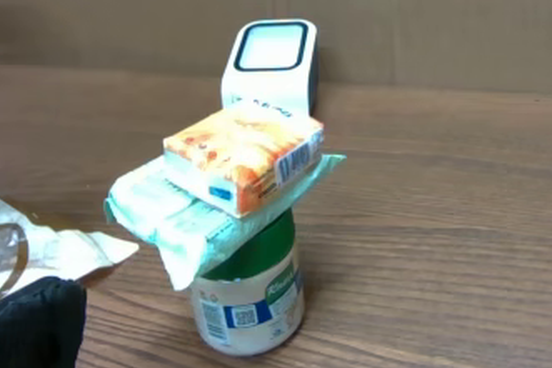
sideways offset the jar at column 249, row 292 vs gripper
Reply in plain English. The arm's lateral step to align the jaws with the jar at column 249, row 292 is 2.0in to the left.
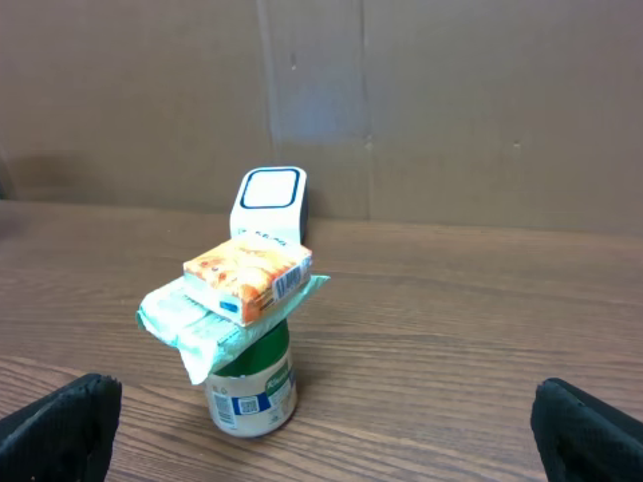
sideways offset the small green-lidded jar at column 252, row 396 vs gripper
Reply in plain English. The arm's lateral step to align the jaws with the small green-lidded jar at column 252, row 396 is 2.0in to the left.
